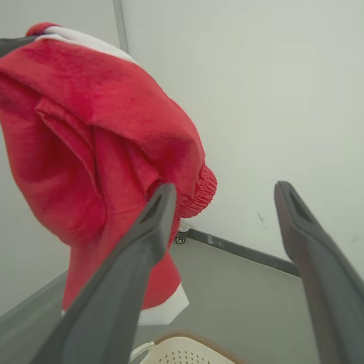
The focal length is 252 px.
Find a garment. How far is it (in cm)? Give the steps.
Position in the image: (90, 126)
Edges: (26, 201), (199, 136)
Apparent span = sqrt((199 - 26)**2 + (201 - 136)**2) = 185 px
True span ~ 10.4 cm
Depth = focal length * true span / apparent span = 252 * 10.4 / 185 = 14.2 cm
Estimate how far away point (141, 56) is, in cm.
78.5
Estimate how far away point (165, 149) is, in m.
0.15
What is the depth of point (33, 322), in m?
0.70
